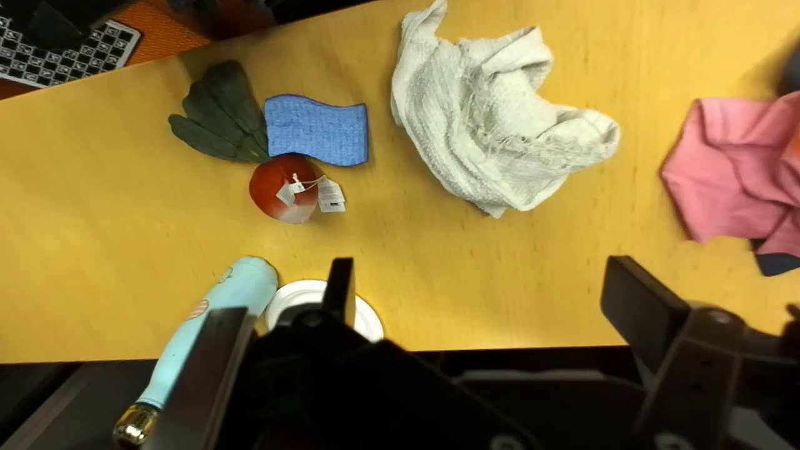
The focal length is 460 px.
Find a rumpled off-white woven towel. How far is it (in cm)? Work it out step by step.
Position in the image: (494, 125)
Edge pixels: (421, 158), (550, 52)
Apparent size = √((550 − 421)² + (158 − 52)²) = 167 px
Real size ≈ 14.9 cm
Distance = focal length × real size / apparent size = 460 × 14.9 / 167 = 41.0 cm
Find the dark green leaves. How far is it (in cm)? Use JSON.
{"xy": [222, 116], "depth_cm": 51.4}
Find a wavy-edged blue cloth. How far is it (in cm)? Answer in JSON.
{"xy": [317, 130], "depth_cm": 50.1}
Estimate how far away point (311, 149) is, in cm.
50.8
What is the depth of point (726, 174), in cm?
44.5
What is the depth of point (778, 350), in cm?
11.0
